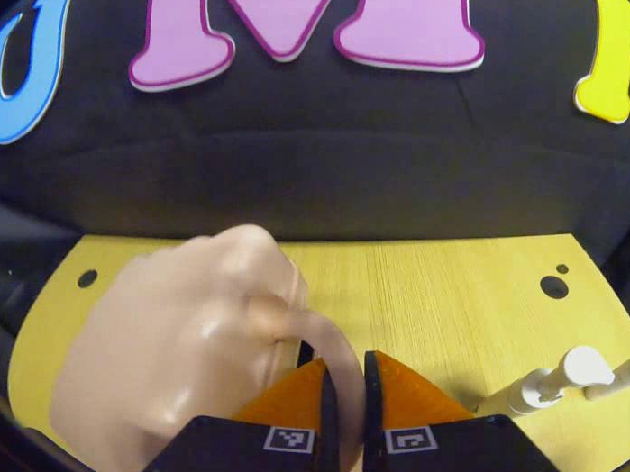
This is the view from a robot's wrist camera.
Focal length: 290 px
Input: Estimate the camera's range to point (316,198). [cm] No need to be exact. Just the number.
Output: 37
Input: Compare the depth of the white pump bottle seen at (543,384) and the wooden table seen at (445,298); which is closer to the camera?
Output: white pump bottle
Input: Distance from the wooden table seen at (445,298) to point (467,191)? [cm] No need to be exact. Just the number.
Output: 18
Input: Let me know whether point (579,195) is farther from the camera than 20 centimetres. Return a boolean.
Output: True
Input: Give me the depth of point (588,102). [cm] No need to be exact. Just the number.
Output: 22
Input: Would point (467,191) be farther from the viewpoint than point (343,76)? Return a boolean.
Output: True
